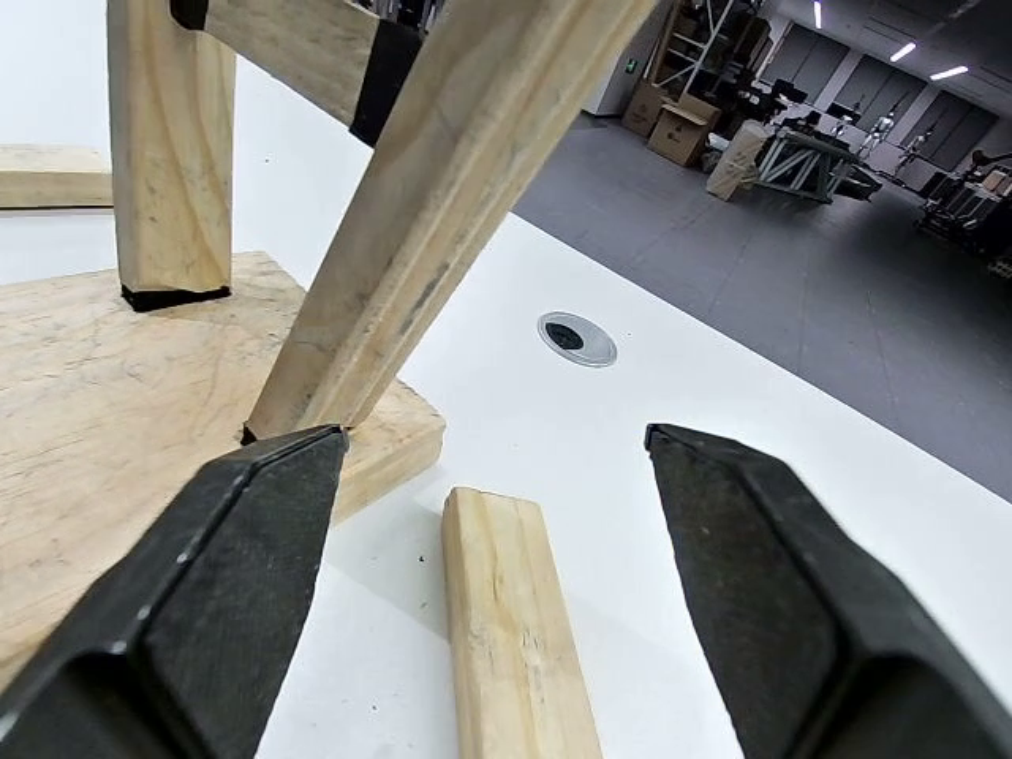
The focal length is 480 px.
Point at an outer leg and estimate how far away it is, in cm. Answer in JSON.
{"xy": [503, 71], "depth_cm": 8.7}
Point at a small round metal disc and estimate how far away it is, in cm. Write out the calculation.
Location: (571, 336)
Edge pixels: (540, 321), (615, 358)
Size in the image = sqrt((615 - 540)^2 + (358 - 321)^2) = 84 px
Physical size: about 5.6 cm
Distance from the camera = focal length * physical size / size in the image = 480 * 5.6 / 84 = 32.0 cm
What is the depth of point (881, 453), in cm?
33.8
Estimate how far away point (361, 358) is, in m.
0.130
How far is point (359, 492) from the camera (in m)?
0.174
